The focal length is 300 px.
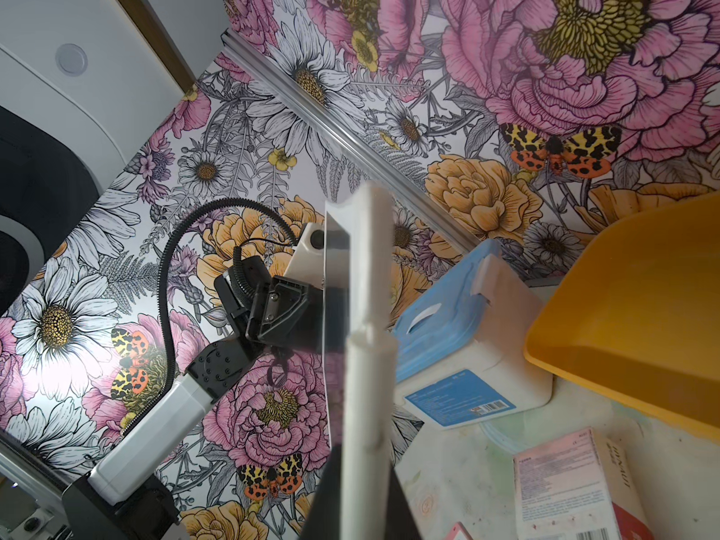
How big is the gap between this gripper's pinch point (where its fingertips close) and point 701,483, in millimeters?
354

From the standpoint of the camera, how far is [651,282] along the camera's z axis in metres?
0.408

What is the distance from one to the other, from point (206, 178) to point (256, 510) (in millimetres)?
759

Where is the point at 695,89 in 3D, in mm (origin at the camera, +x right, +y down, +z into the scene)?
(312, -156, 289)

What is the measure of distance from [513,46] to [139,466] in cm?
67.1

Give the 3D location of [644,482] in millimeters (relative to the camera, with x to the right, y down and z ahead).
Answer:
(276, 191, 285)

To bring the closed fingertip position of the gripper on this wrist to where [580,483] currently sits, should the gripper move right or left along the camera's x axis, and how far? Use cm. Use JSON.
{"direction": "right", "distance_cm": 21.8}

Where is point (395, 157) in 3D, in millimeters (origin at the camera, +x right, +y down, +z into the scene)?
(87, -251, 743)

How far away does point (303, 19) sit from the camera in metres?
0.585

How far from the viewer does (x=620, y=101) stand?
0.336m

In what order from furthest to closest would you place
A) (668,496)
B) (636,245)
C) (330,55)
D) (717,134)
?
(330,55), (636,245), (717,134), (668,496)

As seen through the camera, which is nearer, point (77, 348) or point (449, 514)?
point (449, 514)

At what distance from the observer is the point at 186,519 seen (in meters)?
0.677

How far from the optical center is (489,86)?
1.412 feet

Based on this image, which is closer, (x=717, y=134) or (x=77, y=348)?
(x=717, y=134)

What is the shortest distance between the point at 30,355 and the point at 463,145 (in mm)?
1028

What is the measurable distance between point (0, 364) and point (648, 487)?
1.163 m

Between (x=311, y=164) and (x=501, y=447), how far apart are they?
0.696 meters

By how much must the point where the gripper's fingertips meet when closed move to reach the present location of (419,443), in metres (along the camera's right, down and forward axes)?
(0.134, 0.309, 0.572)

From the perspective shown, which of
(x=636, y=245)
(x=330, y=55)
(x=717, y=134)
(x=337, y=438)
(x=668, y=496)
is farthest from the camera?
(x=330, y=55)

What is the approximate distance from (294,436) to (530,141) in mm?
744

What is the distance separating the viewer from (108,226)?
2.403 feet

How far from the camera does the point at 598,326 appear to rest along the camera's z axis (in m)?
0.433

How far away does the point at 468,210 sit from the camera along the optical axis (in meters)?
0.698

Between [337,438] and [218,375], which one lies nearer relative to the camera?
[337,438]

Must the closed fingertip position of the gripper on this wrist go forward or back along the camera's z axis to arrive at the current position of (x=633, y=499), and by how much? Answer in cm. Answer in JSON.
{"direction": "forward", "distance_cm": 17.6}

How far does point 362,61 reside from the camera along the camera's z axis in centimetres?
56.7
